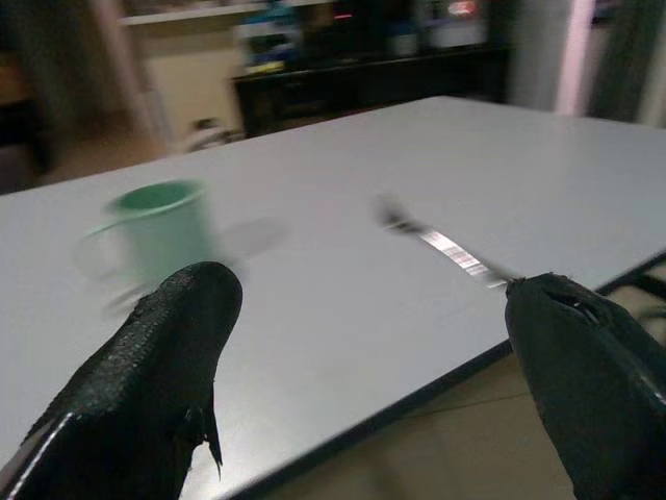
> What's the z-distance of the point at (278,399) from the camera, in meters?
0.263 meters or so.
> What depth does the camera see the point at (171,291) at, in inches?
3.1 inches, roughly.
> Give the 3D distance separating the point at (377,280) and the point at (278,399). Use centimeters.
Close to 13.9 centimeters.
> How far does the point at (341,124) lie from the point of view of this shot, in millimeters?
Estimated at 888 millimeters.
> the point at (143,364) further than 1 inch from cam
Yes
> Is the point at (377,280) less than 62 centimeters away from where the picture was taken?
Yes
